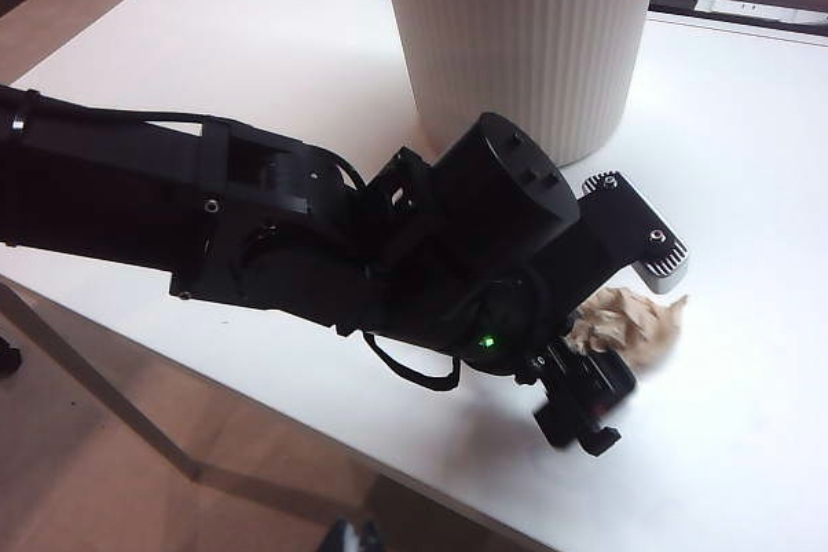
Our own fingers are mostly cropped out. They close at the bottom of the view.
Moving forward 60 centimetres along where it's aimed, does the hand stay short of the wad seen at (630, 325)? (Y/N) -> N
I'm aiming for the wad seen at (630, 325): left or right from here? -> Right
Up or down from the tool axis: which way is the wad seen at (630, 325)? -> Down
